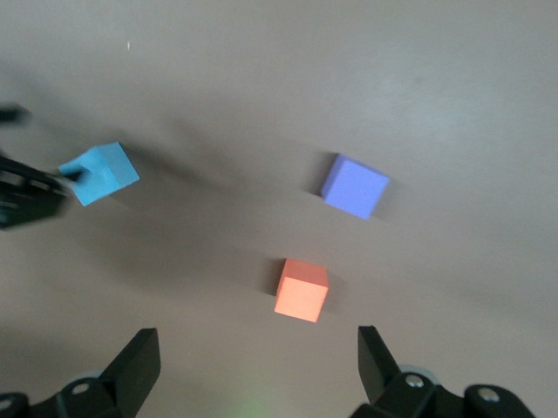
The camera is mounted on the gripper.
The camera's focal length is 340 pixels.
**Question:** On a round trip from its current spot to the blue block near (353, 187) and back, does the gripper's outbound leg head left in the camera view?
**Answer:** no

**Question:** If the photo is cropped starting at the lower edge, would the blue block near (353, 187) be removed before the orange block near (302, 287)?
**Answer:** no

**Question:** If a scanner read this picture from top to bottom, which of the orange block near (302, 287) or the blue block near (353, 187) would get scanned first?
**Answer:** the blue block

